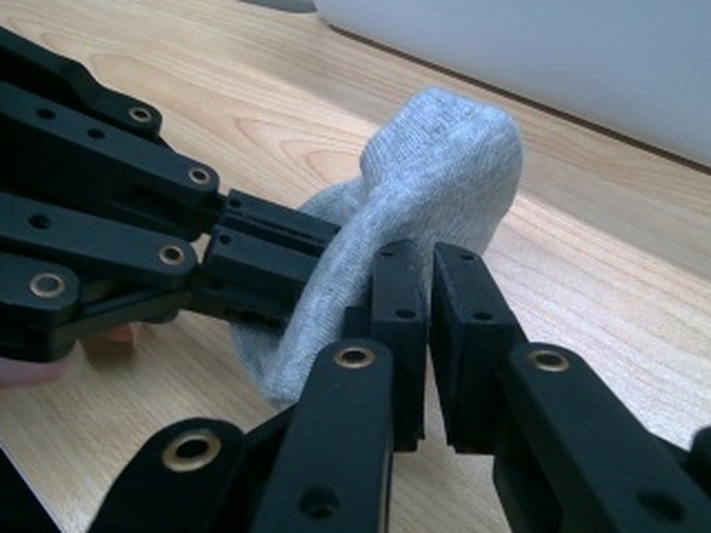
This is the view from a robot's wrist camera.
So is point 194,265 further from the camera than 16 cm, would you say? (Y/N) N
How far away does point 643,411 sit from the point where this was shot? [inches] 4.6 in
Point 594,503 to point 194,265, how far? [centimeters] 8.2 cm
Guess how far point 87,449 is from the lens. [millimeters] 136 mm
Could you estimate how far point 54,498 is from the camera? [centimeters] 13.0 cm
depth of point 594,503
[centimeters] 4.5 cm
